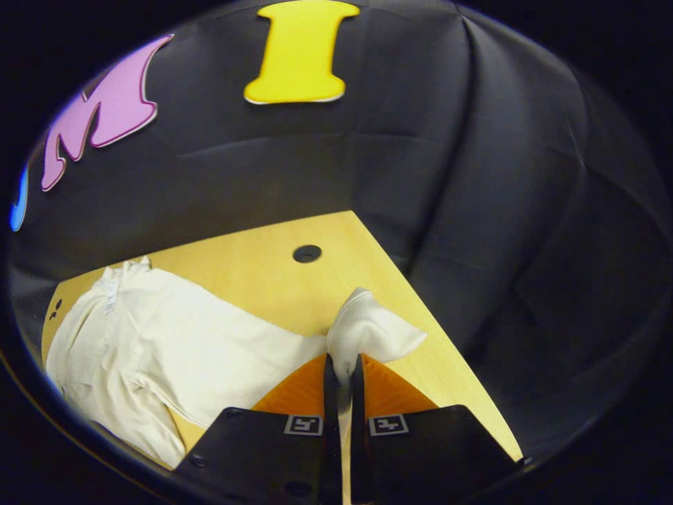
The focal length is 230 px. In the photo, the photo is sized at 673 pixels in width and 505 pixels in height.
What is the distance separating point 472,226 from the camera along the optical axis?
45.2 cm

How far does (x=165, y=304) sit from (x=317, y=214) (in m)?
0.411

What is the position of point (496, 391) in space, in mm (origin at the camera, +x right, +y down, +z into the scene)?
(523, 505, 447)

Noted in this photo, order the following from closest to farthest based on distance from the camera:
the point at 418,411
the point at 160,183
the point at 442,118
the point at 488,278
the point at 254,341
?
the point at 418,411 < the point at 254,341 < the point at 160,183 < the point at 442,118 < the point at 488,278

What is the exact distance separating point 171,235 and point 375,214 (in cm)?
52.0

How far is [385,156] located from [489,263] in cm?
38.1

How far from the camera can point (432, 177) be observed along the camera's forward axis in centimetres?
48.7

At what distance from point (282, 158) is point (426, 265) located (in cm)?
46.5

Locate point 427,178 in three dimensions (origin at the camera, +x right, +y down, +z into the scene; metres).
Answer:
(0.221, -0.206, 0.491)

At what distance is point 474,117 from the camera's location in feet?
1.126

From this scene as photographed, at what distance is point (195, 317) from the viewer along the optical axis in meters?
0.289

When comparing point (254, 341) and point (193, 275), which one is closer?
point (254, 341)

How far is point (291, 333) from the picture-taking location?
27.8 centimetres

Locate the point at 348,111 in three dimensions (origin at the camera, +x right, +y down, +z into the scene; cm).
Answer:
(2.3, -31.6, 36.1)

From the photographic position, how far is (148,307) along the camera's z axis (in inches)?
11.25

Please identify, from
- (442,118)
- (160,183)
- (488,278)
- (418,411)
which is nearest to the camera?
(418,411)

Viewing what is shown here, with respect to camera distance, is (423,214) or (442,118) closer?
(442,118)

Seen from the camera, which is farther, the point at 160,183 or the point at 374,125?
the point at 374,125

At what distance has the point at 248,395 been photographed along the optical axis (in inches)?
7.62

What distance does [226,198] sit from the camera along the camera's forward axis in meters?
0.424

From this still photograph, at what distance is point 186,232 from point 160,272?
12.8cm

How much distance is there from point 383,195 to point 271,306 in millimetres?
400

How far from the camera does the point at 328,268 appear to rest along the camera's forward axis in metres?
0.398
